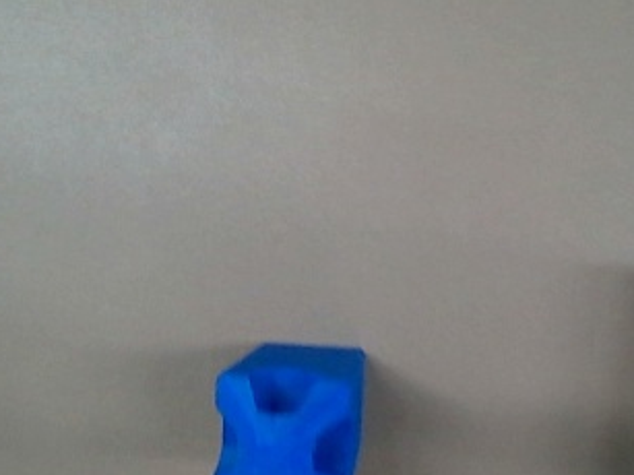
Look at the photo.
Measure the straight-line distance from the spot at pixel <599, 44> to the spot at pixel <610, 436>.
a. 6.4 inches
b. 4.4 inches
a
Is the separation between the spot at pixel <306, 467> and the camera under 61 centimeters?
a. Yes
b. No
a
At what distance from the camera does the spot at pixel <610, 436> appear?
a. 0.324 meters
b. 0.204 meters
a
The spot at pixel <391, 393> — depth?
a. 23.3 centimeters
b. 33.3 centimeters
b
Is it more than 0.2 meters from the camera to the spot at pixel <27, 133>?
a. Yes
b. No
a
